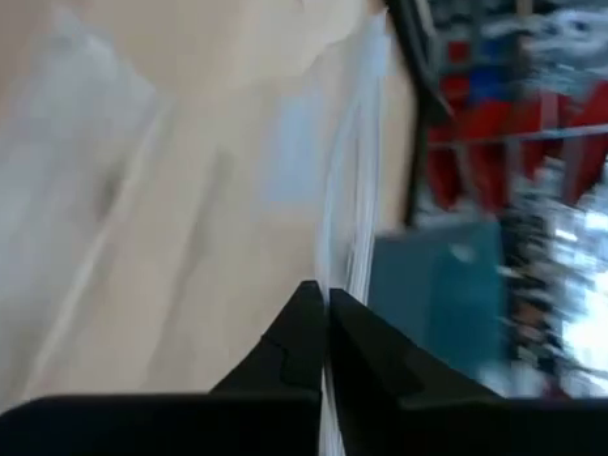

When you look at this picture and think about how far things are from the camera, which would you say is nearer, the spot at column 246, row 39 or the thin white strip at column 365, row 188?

the spot at column 246, row 39

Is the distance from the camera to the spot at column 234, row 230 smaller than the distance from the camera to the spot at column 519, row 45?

yes

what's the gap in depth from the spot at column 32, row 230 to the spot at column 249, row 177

0.115 m

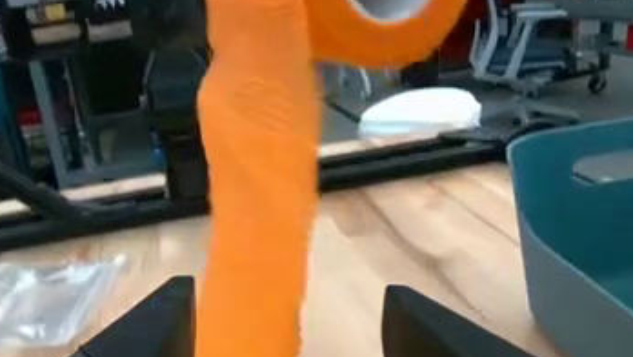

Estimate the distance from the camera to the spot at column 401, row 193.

0.659 m

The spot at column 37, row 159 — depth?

2.602 m

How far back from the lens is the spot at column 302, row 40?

0.105 m

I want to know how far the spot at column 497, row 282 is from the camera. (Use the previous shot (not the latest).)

0.476 m

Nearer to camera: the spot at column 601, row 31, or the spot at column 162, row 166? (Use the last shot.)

the spot at column 162, row 166

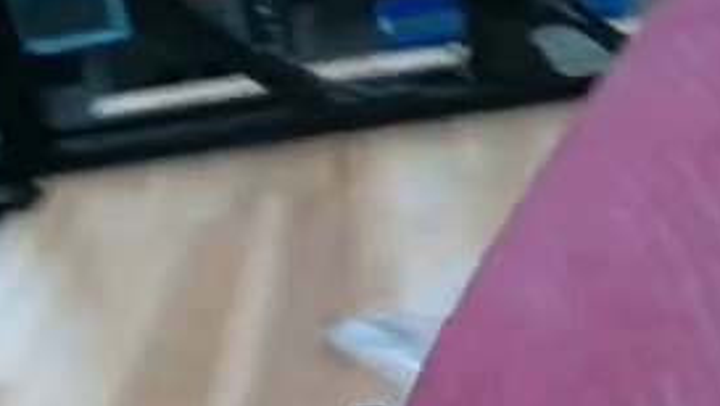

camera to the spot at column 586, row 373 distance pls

0.076 m

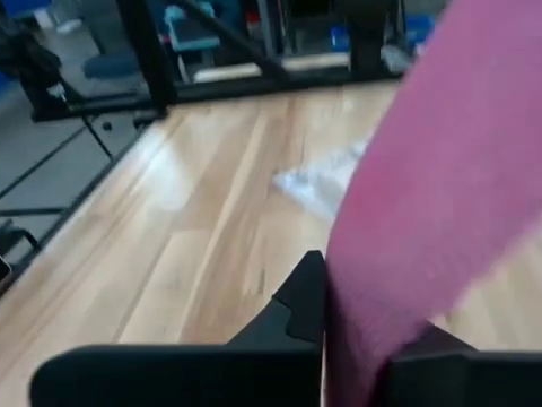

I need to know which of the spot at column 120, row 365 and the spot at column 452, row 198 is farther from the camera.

the spot at column 452, row 198

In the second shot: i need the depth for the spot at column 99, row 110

3.135 m

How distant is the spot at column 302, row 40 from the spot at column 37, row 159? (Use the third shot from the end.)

2.816 m

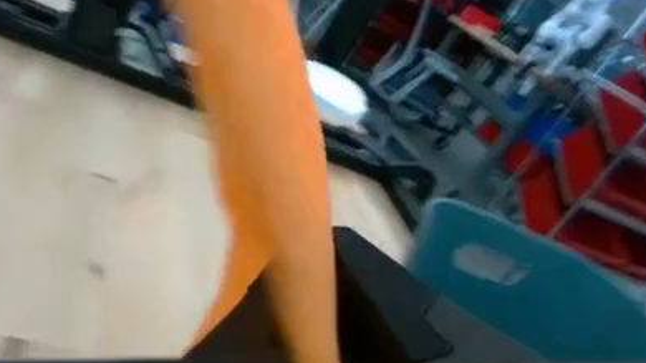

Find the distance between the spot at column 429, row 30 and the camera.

3.880 m

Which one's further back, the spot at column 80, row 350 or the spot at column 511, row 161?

the spot at column 511, row 161

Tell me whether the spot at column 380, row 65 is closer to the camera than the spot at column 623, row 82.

no

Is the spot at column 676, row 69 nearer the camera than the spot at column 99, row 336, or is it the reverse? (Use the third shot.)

the spot at column 676, row 69

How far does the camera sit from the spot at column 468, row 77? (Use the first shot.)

3.119 m

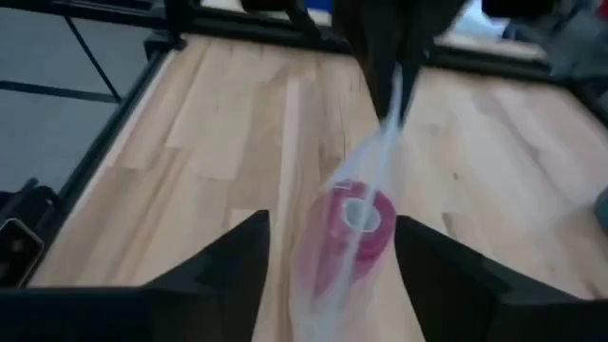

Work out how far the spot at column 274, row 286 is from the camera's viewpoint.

0.254 m

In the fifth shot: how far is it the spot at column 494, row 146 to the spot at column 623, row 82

0.837 m

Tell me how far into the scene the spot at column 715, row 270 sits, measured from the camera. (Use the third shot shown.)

0.069 m

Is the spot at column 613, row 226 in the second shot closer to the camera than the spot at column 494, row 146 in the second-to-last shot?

yes

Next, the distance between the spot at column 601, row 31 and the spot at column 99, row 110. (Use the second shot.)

2.994 m

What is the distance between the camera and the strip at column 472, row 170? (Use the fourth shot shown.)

0.067 m

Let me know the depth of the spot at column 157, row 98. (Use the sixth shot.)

0.389 m

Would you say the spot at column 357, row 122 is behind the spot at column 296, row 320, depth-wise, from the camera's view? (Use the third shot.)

yes

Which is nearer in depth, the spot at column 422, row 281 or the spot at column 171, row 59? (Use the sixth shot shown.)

the spot at column 422, row 281

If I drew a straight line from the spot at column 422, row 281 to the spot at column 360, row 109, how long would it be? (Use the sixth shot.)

0.374 m

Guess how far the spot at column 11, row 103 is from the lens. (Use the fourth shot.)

3.484 m

